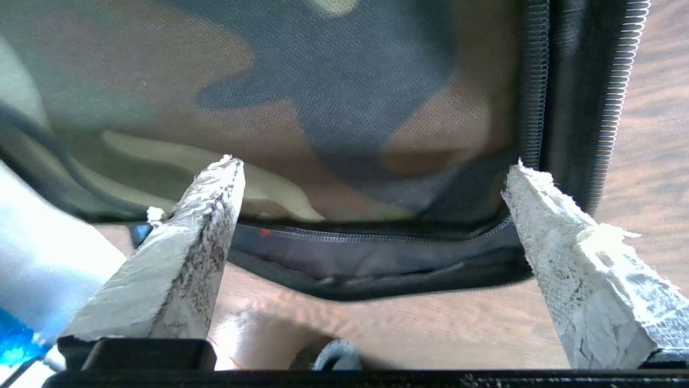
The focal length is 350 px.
Operator: Where along the depth axis is the point at <495, 304>, counting from the camera?
a) 1470 mm
b) 213 mm
c) 406 mm
d) 772 mm
Robot: c)
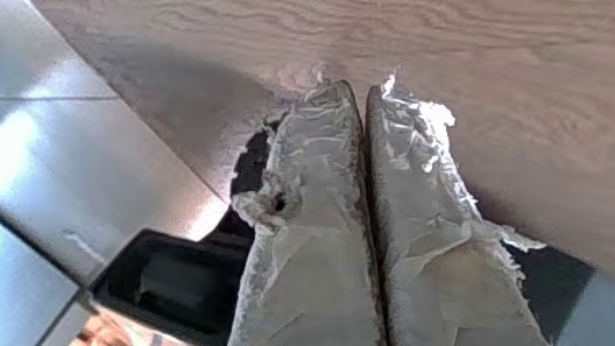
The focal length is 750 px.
Operator: Where along the depth axis is the point at <241, 33>, counting from the camera?
a) 342 mm
b) 667 mm
c) 175 mm
d) 1301 mm
Robot: b)
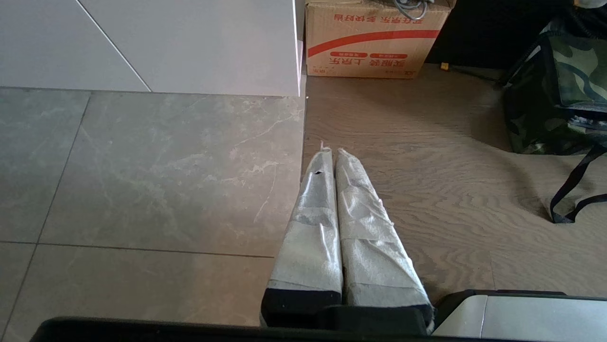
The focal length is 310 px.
Operator: Where along the depth axis is the point at <163, 34>, counting from the camera?
a) 156 mm
b) 545 mm
c) 1017 mm
d) 292 mm
Robot: b)
